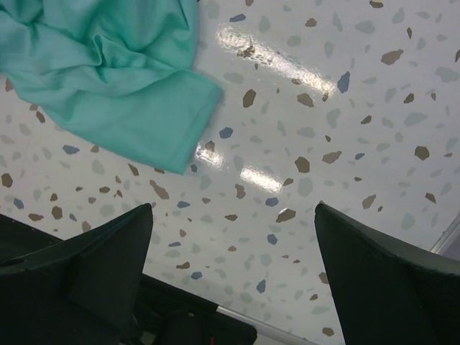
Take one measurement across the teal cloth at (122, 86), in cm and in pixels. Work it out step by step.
True size ≈ 21.0 cm
Edge pixels: (14, 86), (218, 86)
Apparent size = 218 - 14 = 204 px
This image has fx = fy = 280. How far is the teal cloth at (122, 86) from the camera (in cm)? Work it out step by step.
Distance = focal length * true size / apparent size = 280 * 21.0 / 204 = 28.8 cm
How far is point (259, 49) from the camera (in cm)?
29.5
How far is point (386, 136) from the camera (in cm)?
31.7
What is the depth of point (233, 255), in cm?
37.0
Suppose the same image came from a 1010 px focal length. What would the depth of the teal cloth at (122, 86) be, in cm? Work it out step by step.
Distance = focal length * true size / apparent size = 1010 * 21.0 / 204 = 104.0 cm
